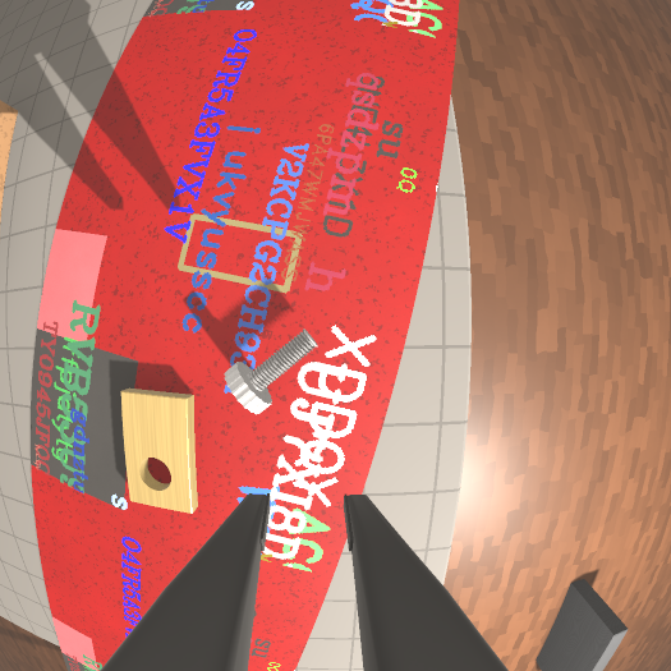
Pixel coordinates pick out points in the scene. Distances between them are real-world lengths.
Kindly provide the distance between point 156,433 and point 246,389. Around 2 inches
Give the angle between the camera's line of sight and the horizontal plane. Around 88 degrees
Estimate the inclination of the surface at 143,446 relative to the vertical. Around 90 degrees
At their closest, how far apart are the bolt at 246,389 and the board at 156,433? Around 1 inch
